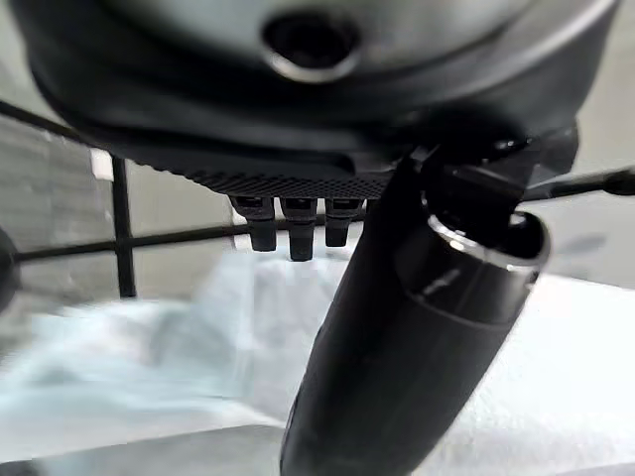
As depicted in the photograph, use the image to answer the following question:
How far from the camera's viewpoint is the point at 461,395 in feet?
0.228

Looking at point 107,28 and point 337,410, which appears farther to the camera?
point 337,410

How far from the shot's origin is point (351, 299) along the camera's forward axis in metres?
0.077

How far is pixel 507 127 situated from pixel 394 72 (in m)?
0.024

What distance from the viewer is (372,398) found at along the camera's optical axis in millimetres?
73

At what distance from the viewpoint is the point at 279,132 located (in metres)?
0.064

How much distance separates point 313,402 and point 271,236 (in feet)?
0.362

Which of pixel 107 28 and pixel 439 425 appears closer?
pixel 107 28

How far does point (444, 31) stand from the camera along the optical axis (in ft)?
0.147

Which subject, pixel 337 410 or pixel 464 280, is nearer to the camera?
pixel 464 280

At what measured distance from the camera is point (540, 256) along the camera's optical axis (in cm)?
6.0

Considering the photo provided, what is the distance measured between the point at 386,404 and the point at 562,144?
0.069 meters

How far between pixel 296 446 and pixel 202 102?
103 millimetres

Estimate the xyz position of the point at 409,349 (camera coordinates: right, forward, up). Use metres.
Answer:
(0.017, 0.064, -0.021)

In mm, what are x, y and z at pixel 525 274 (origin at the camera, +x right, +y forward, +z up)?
(36, 56, -5)

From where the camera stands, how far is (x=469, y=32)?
1.70 inches

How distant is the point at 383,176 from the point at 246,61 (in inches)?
1.52

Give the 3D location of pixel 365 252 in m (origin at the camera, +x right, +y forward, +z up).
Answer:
(0.008, 0.072, -0.001)

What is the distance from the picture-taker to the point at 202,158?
7.3cm

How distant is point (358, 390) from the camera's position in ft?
0.237

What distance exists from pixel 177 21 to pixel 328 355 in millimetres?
73
